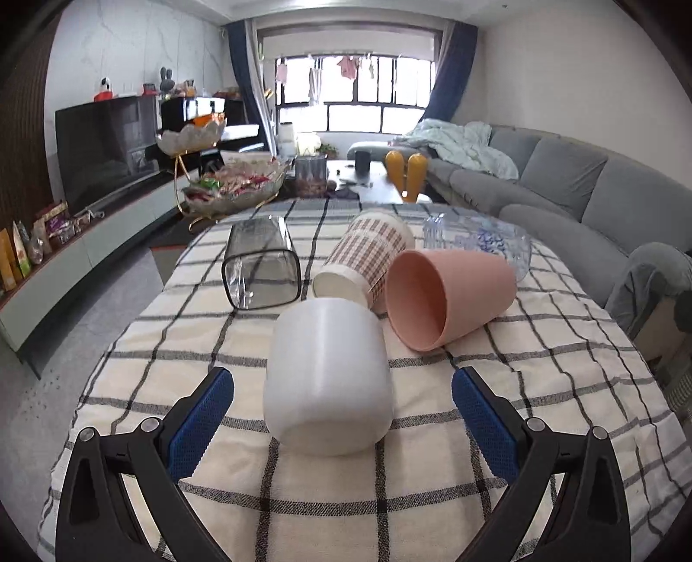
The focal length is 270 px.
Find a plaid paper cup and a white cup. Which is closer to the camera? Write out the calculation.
Plaid paper cup: pixel (354, 270), depth ≈ 19.7 cm
White cup: pixel (328, 387), depth ≈ 10.3 cm
Comparison: 10.3 < 19.7
Answer: white cup
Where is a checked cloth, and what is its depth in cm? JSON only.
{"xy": [411, 498], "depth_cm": 10.6}
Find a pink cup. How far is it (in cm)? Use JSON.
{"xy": [438, 314], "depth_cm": 20.1}
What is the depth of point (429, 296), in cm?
20.1
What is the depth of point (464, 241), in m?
0.24
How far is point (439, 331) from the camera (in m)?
0.19
